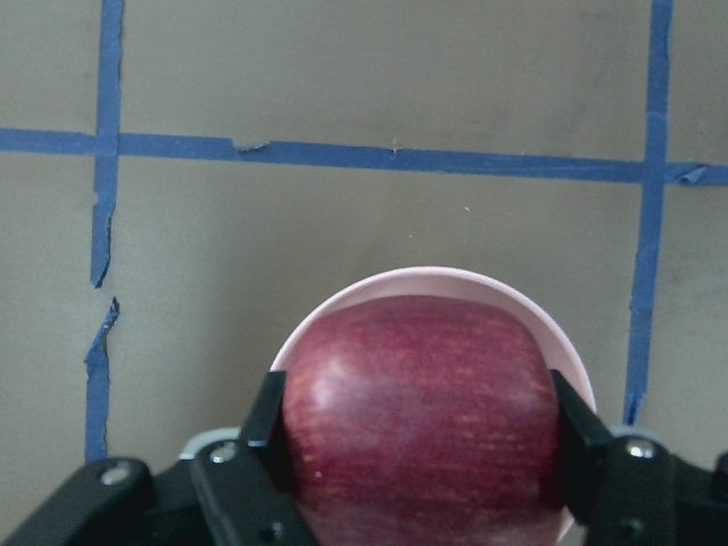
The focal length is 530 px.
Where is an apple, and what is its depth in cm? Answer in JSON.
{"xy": [421, 406], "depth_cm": 12.2}
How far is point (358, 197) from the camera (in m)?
0.24
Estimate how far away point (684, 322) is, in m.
0.24
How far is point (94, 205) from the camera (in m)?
0.23
